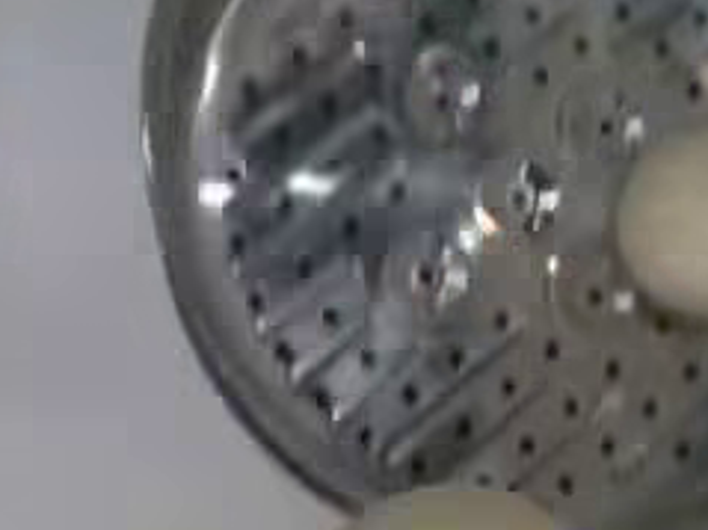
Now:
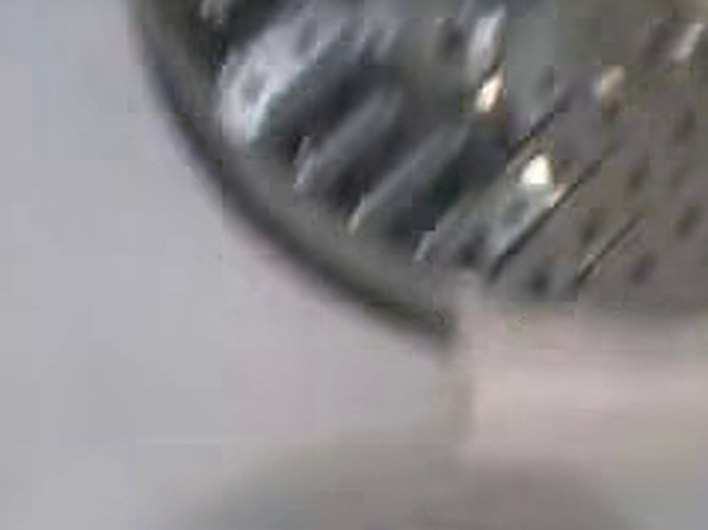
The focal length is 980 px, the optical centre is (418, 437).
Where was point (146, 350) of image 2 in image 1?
[122, 468]
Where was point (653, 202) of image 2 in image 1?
[580, 429]
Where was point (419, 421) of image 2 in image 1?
out of view
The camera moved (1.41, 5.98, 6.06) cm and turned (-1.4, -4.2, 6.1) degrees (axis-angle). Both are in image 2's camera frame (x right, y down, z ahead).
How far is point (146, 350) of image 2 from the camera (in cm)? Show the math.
Match in image 1: (122, 468)
Lens distortion: small
With the camera's turn undone = (122, 468) rotated by (1.4, 4.2, -6.1) degrees = (202, 471)
Parallax in y = 471 - 350 = 121 px
Pixels from centre = 471 - 437 = 34 px
Depth = (focal length * move down - pixels from centre * move ahead) / parallax = (980 * 5.98 - 34 * 6.06) / 121 = (5860.4 - 206.04) / 121 = 5654.36 / 121 = 46.7 cm
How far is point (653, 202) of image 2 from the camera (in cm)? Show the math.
Match in image 1: (580, 429)
Lens distortion: small
With the camera's turn undone = (580, 429) rotated by (1.4, 4.2, -6.1) degrees = (652, 383)
Parallax in y = 383 - 202 = 181 px
Pixels from centre = 383 - 437 = -54 px
Depth = (focal length * move down - pixels from centre * move ahead) / parallax = (980 * 5.98 - (-54) * 6.06) / 181 = (5860.4 - (-327.24)) / 181 = 6187.64 / 181 = 34.2 cm
